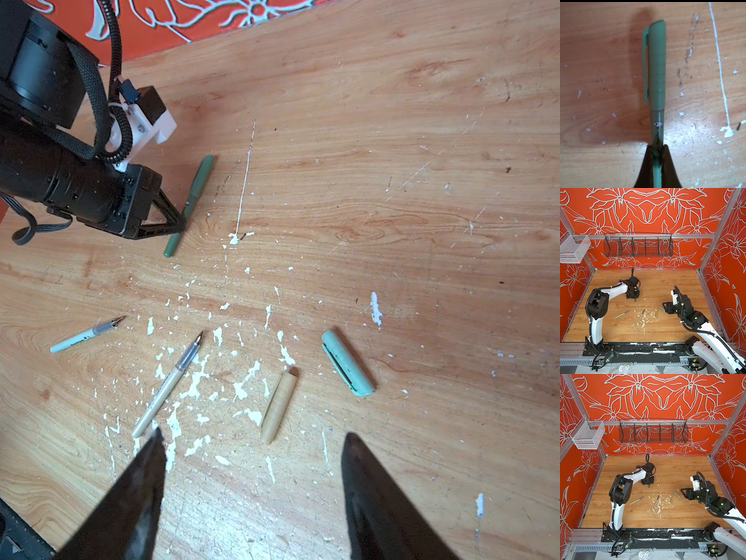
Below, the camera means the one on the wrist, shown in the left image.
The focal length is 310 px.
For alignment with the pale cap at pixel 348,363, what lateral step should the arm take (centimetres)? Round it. 8 centimeters to the right.
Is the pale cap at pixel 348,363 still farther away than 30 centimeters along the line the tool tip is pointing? Nope.
